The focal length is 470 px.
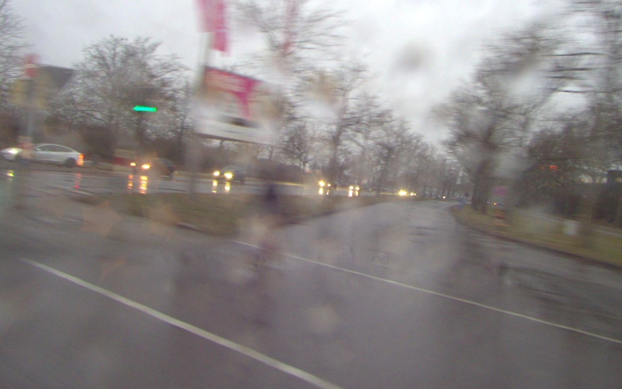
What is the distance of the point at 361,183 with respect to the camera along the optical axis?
53.0 metres

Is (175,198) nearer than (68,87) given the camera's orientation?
No

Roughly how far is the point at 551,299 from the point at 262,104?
11606 mm

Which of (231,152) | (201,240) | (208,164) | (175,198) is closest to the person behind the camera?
(201,240)

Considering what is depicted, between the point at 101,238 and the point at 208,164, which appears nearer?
the point at 101,238

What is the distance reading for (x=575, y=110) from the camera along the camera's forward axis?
3004 centimetres

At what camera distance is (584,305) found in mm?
8359

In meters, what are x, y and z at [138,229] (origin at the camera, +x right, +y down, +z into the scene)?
(-3.76, 0.73, 10.48)

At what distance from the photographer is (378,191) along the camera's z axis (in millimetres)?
67561

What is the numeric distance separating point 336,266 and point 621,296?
593 centimetres

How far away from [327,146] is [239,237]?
27662 millimetres

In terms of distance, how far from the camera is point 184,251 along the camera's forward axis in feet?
28.2

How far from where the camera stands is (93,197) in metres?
14.8

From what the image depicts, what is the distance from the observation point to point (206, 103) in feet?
51.6

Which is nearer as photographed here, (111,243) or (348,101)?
(111,243)

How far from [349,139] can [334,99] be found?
55.3 ft

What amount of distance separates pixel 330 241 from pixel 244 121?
20.6 feet

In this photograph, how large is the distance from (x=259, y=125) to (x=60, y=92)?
23.3ft

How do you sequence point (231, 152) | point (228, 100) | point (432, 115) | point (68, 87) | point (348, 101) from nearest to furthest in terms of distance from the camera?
point (68, 87)
point (228, 100)
point (348, 101)
point (432, 115)
point (231, 152)

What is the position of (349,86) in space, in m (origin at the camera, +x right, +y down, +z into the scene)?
(3.07, -8.16, 36.93)

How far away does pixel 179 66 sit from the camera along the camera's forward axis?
4232 centimetres

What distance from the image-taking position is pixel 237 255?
8.49 m

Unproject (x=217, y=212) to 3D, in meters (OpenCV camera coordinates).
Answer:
(-2.80, 0.52, 14.45)
